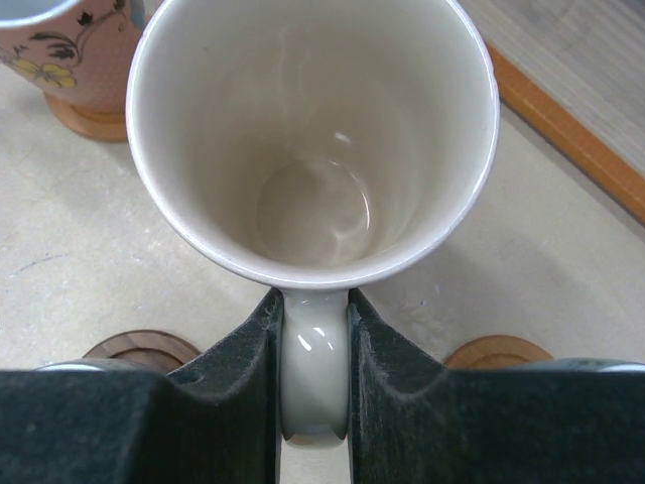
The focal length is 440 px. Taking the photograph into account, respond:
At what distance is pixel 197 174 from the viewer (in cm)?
12.9

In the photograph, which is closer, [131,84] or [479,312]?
[131,84]

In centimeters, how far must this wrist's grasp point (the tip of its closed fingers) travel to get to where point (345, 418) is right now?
4.7

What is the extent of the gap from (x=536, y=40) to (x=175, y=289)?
0.297m

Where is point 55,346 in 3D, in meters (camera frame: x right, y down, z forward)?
(-0.153, 0.060, 0.248)

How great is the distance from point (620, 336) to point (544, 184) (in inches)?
4.25

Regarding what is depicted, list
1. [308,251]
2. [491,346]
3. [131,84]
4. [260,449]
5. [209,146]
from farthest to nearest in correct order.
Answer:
[491,346], [308,251], [209,146], [131,84], [260,449]

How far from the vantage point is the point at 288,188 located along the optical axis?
20.8cm

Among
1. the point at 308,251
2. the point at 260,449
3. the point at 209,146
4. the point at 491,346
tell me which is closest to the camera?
the point at 260,449

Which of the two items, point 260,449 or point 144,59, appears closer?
point 260,449

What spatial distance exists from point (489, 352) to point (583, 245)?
0.098m

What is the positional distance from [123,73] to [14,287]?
0.140m

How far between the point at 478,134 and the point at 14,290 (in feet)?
0.873

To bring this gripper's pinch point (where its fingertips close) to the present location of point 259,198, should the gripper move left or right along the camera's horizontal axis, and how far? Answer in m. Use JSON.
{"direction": "left", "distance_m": 0.026}

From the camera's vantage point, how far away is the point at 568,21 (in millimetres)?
313

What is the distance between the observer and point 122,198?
0.875ft

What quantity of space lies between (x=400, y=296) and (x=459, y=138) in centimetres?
15.8

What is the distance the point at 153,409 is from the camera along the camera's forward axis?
0.126 feet

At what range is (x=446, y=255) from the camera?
27.6 cm

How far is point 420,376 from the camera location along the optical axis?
7.4cm

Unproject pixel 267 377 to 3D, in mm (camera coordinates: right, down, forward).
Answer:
(-12, 29, 92)

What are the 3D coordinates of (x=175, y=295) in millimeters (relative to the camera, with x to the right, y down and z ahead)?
(-87, 32, 259)

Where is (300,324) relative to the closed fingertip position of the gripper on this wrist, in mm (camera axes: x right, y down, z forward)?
(-3, 4, -35)

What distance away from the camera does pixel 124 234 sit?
10.35 inches

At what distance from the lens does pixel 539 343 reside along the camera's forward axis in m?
0.270

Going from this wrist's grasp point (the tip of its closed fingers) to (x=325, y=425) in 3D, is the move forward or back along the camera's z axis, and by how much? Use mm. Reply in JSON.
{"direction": "back", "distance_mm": 38}
